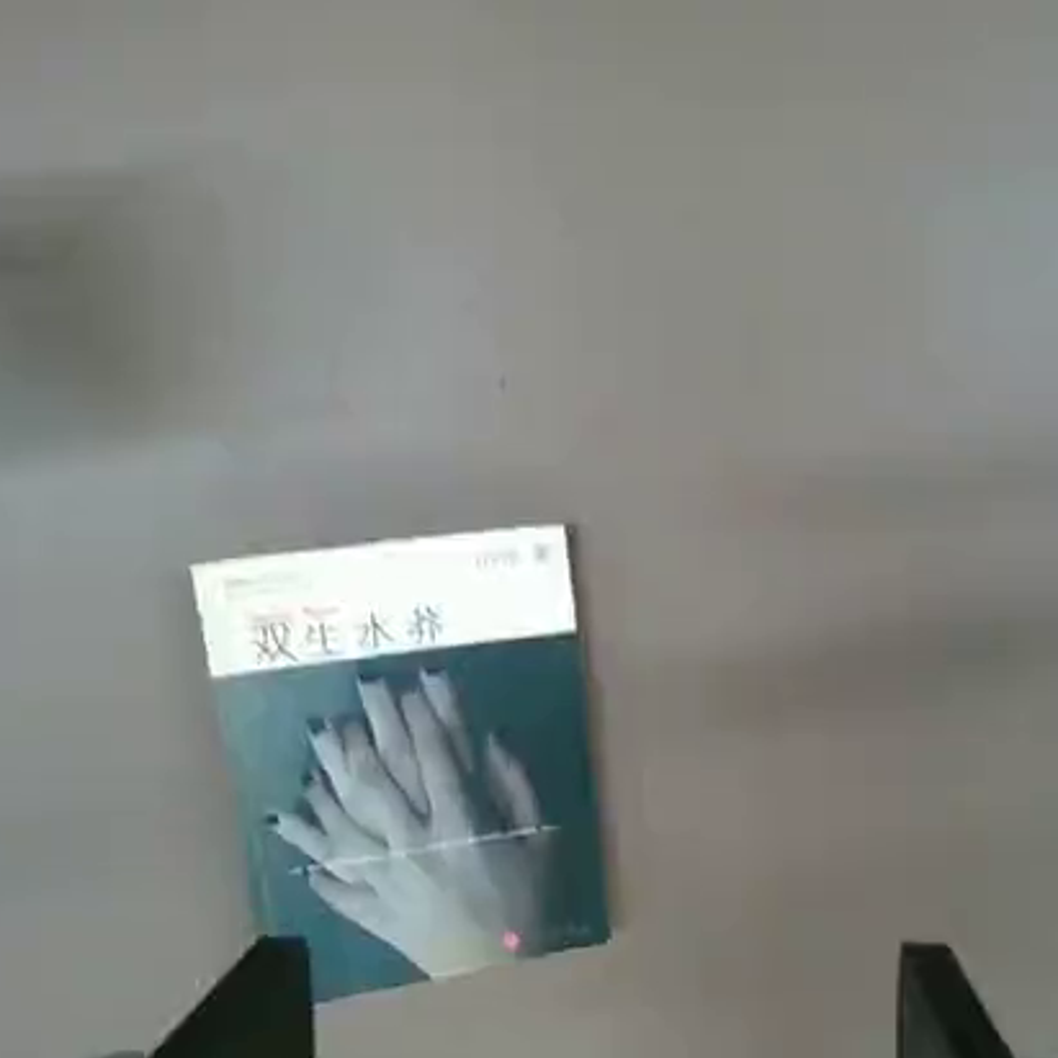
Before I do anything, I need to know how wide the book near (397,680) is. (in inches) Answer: Maybe 6.3 in.
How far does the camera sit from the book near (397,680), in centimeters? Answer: Estimated at 45.9 cm.
